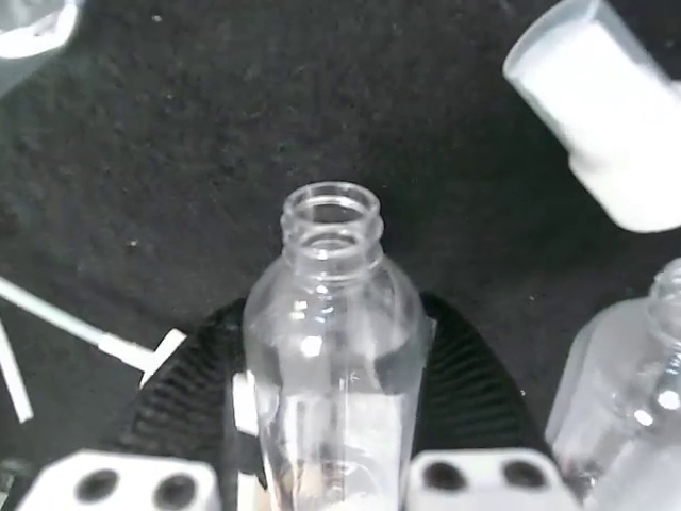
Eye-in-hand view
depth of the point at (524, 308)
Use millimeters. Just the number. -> 131
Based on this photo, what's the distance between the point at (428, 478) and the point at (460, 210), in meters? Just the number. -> 0.061
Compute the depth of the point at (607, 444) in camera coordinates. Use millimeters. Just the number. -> 120
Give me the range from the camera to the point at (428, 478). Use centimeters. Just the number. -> 7.5
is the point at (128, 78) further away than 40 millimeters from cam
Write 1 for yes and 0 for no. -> 1
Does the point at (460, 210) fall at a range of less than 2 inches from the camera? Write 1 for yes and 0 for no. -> 0
